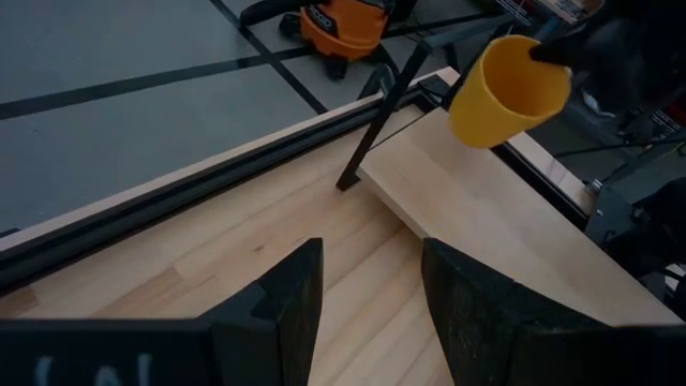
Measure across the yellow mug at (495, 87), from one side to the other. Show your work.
Actual span ~ 7.9 cm
Edges: (473, 66), (535, 126)
Span in pixels = sqrt((535 - 473)**2 + (126 - 66)**2) = 86 px
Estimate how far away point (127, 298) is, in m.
0.246
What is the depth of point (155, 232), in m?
0.280
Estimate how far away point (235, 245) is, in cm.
30.0
